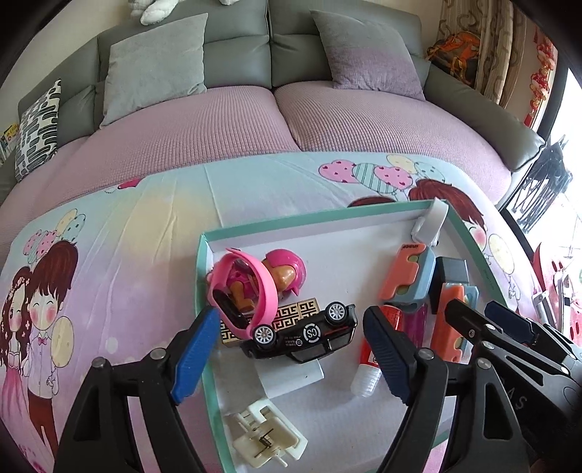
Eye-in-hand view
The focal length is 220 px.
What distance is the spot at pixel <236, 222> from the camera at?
9.3 in
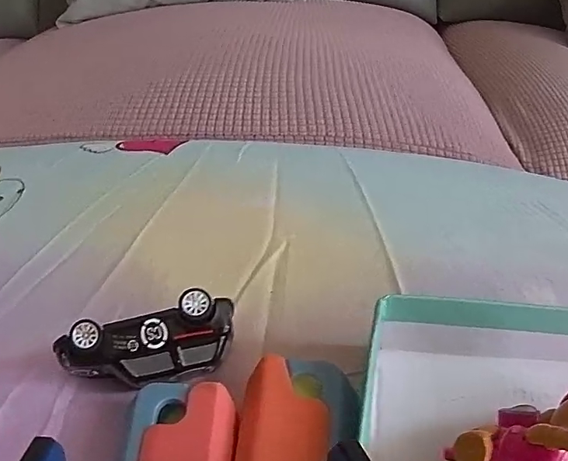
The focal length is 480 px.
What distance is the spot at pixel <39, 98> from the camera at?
18.1 in
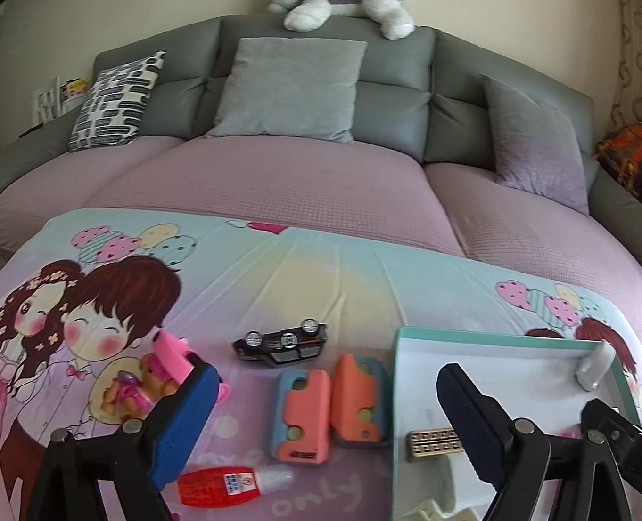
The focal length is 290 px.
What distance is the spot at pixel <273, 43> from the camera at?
28.1 in
